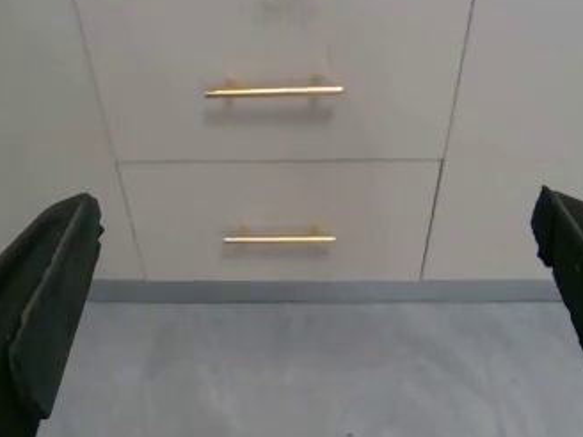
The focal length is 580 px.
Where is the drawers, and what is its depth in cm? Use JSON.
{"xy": [274, 63], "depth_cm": 65.2}
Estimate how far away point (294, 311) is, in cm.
90.4
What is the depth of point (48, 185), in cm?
77.8
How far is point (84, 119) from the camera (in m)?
0.706
